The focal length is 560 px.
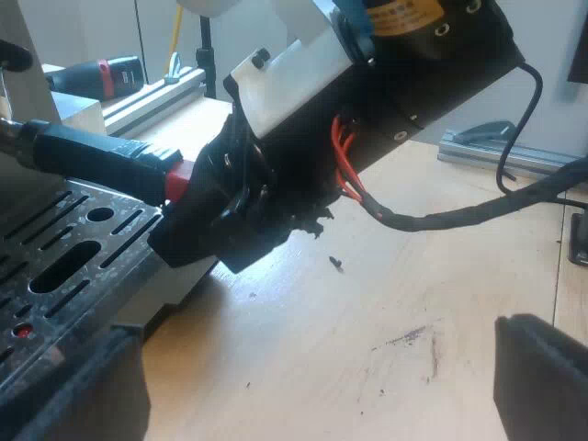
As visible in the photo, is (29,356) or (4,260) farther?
(4,260)

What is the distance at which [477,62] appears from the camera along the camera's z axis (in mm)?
223

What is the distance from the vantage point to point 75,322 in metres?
0.321

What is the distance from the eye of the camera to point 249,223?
0.881 feet

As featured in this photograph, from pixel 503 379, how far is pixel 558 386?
0.075 ft

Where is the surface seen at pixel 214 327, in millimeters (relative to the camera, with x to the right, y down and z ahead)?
(-62, 66, 396)

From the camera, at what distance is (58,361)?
0.998 feet

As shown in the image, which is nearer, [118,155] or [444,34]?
[444,34]

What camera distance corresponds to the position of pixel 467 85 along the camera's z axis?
231 millimetres

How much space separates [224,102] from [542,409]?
681 millimetres

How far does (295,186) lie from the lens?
0.271 metres

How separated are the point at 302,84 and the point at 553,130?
25.91 inches

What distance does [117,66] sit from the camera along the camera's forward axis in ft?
2.345

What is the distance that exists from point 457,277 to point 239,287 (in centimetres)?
17.7

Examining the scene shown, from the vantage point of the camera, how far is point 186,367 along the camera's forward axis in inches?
14.41

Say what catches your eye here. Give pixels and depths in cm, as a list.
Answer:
- wooden table (367, 303): 42.4 cm
- aluminium rail (514, 152): 61.0 cm

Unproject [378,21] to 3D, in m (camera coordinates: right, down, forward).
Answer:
(0.030, -0.082, 0.217)
